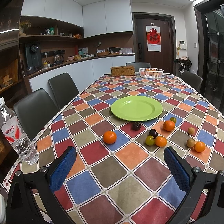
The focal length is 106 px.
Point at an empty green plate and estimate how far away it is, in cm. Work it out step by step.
Pixel: (136, 108)
Endpoints: (110, 108), (162, 108)
Apparent size = 162 - 110 = 52 px
True size: about 22.0 cm
Depth = focal length * true size / apparent size = 106 * 22.0 / 52 = 44.8 cm
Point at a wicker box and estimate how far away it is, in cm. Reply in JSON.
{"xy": [122, 71], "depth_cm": 106.1}
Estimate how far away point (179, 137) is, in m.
0.299
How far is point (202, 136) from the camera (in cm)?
28.6
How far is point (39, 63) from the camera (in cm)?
98.9
